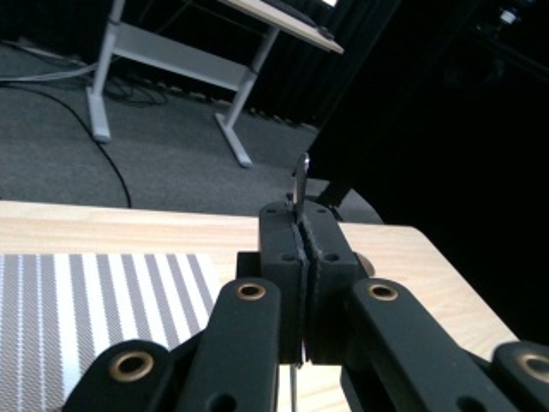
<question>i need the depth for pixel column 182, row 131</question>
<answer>About 1989 millimeters.</answer>
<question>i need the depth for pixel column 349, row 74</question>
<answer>About 2700 millimeters.</answer>
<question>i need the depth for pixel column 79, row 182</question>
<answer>About 1346 millimeters.</answer>
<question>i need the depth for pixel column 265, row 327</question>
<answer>About 61 millimeters.</answer>
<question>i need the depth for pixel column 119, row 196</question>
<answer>About 1389 millimeters.</answer>
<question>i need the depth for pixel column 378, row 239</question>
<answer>About 632 millimeters.</answer>
